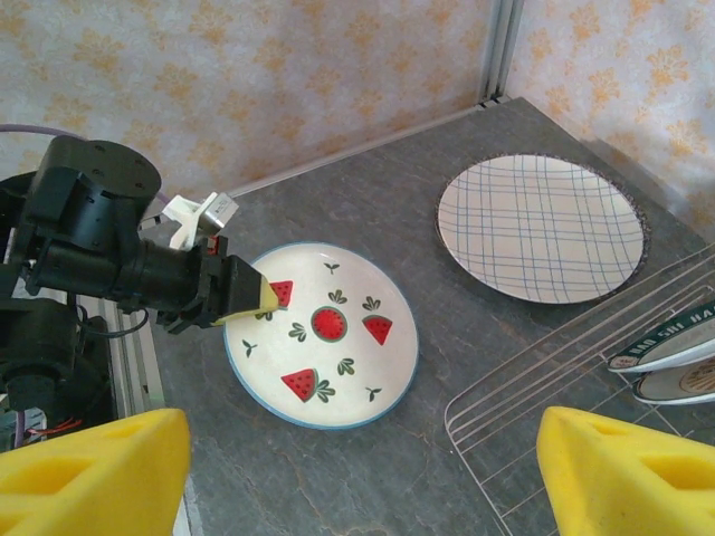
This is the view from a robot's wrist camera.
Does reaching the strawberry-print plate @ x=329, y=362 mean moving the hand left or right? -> Left.
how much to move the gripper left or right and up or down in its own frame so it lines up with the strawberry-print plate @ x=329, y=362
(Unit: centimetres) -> Left: 3.4 cm, down: 20.9 cm.
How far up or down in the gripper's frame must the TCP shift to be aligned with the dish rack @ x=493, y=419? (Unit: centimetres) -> Down: 27.0 cm.
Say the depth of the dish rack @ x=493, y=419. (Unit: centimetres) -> ~45.2 cm.
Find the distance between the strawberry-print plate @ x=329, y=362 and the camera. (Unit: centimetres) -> ~44.0 cm.
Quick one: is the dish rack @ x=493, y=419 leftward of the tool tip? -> Nope.
